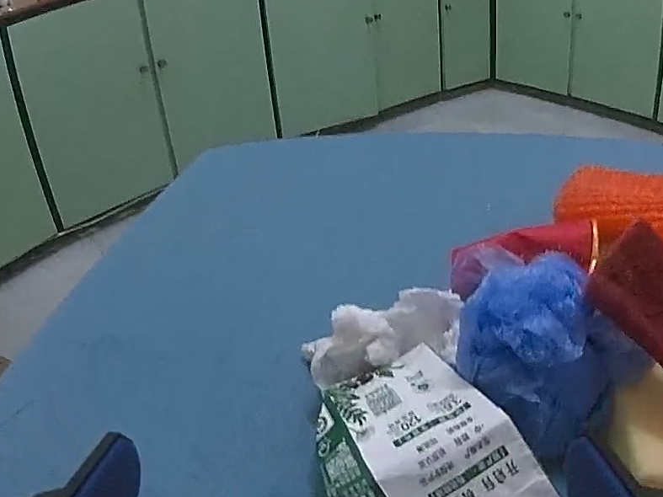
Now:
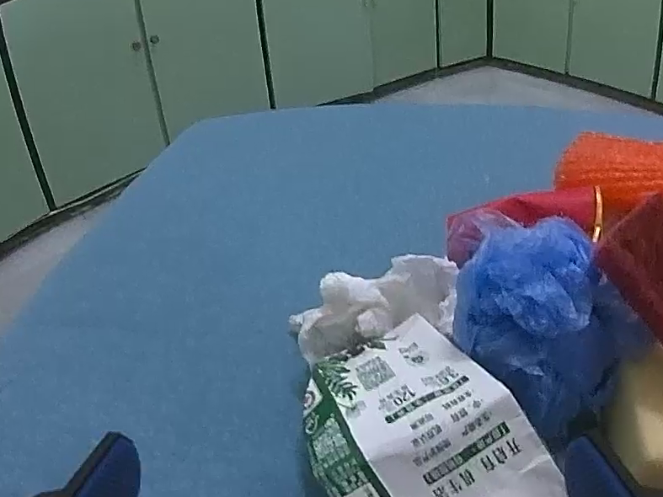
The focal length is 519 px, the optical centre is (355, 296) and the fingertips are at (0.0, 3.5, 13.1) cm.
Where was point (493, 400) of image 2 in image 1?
[493, 426]
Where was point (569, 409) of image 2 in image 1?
[566, 431]
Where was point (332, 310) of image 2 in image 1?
[342, 340]
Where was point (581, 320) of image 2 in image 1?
[576, 351]
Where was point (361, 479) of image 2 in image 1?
out of view
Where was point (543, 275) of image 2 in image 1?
[540, 309]
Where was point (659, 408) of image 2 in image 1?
[651, 426]
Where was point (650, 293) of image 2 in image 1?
[642, 320]
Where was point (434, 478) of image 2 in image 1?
out of view
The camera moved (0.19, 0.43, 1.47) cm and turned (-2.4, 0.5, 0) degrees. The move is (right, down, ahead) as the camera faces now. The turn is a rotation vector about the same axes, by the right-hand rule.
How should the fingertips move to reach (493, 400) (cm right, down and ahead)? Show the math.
Same point in image 1: (493, 426)
Lens distortion: small
Without the rotation = (493, 426) rotated by (2.4, -0.5, 0) degrees = (487, 403)
Disparity in x = 487 - 493 = -6 px, too small to triangulate
Depth ~ 17.0 cm
Right of the camera ~ 4.7 cm
Down from the camera ~ 3.6 cm
From the fingertips = (right, down, depth) - fingertips = (4.7, 3.6, 17.0) - (0.0, 3.5, 13.1) = (4.7, 0.1, 3.9) cm
Would closing now pinch that exact spot? no
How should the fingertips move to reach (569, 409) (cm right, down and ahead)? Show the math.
Same point in image 1: (566, 431)
Lens distortion: significant, but it mostly cancels in the depth
Without the rotation = (566, 431) rotated by (2.4, -0.5, 0) degrees = (559, 408)
Disparity in x = 559 - 569 = -10 px
Pixels from centre = 559 - 355 = 204 px
Depth = (focal length * move right - pixels from centre * move ahead) / disparity = (519 * 0.19 - 204 * 1.47) / (-10) = (98.61 - 299.88) / (-10) = -201.27 / (-10) = 20.1 cm
Right of the camera ~ 9.0 cm
Down from the camera ~ 4.8 cm
From the fingertips = (right, down, depth) - fingertips = (9.0, 4.8, 20.1) - (0.0, 3.5, 13.1) = (9.0, 1.3, 7.0) cm
Would closing now pinch that exact spot? no
